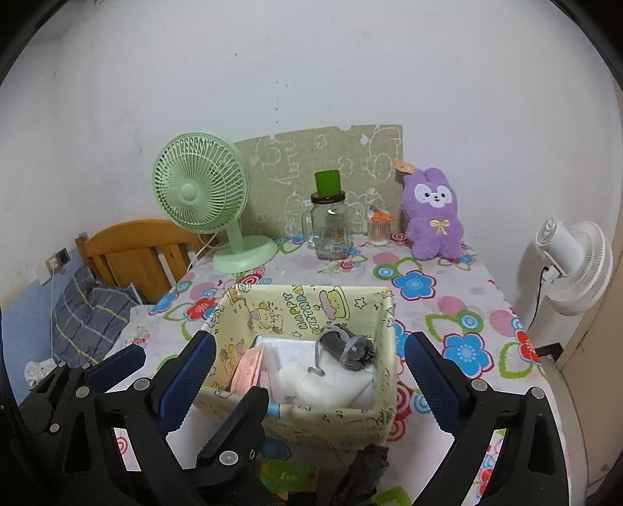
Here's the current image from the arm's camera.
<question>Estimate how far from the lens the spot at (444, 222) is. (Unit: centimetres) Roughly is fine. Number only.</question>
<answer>44</answer>
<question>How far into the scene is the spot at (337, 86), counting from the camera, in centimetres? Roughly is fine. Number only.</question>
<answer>45</answer>
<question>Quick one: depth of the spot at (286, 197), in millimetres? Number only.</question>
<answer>623</answer>
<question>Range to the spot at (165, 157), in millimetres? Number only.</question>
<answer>374</answer>
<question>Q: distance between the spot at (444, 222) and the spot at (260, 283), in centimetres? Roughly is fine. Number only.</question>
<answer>41</answer>
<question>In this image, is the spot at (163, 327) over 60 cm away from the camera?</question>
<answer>no</answer>
